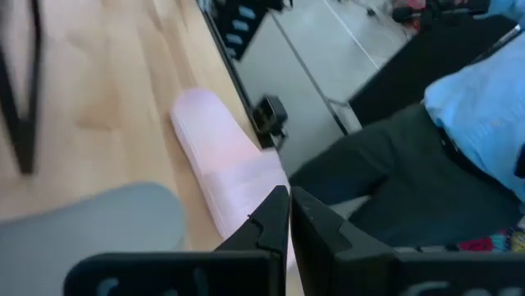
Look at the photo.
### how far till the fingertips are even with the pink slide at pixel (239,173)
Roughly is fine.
19 cm

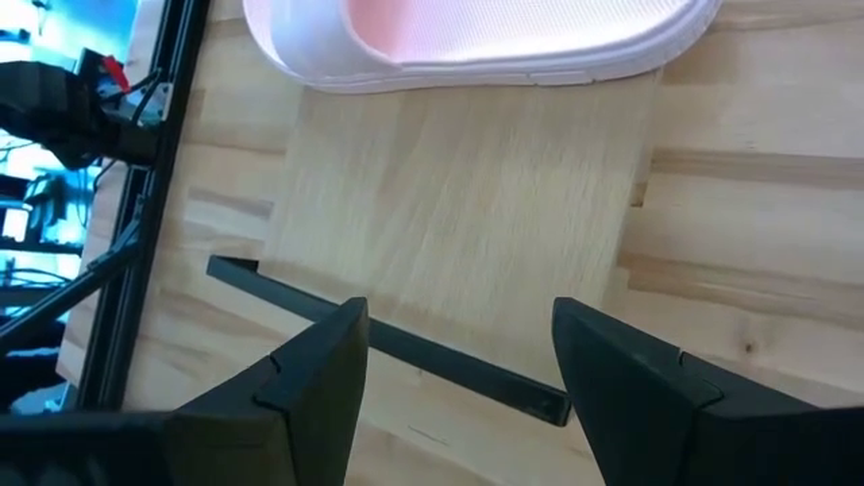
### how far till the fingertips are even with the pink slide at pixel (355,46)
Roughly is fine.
11 cm

